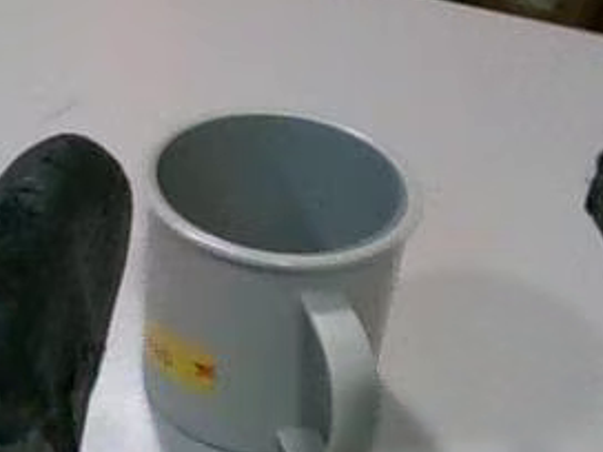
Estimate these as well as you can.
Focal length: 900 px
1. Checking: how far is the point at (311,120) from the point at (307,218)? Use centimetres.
3.2 cm
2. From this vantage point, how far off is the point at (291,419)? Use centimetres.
26.9 cm
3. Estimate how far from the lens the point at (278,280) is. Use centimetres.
23.8 cm
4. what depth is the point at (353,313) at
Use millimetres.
242 mm
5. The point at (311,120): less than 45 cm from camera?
Yes
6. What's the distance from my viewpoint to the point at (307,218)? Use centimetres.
29.7 cm
